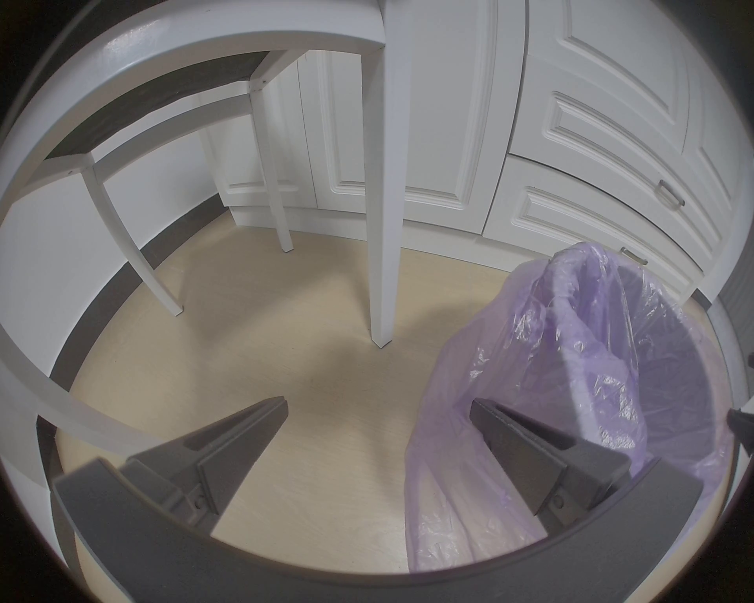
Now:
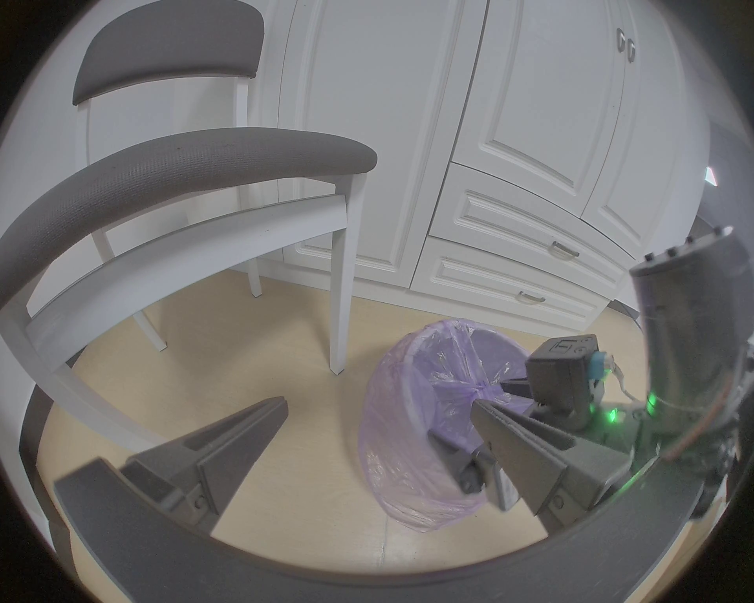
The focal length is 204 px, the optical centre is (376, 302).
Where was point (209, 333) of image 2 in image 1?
[228, 295]
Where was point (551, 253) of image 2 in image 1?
[657, 196]
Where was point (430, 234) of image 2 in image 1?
[511, 153]
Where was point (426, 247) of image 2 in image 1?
[506, 172]
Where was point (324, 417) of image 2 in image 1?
[358, 408]
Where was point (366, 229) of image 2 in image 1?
[420, 149]
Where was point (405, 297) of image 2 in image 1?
[475, 248]
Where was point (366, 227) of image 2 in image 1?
[420, 147]
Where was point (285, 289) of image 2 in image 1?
[321, 242]
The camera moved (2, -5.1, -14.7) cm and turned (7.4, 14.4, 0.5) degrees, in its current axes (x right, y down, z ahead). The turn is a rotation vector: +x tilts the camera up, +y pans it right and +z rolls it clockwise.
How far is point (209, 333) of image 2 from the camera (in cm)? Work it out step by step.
Match in image 1: (228, 295)
Lens distortion: too large to triangulate
Estimated depth ≈ 46.4 cm
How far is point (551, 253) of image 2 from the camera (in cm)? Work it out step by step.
Match in image 1: (657, 196)
Lens distortion: too large to triangulate
Estimated depth ≈ 45.5 cm
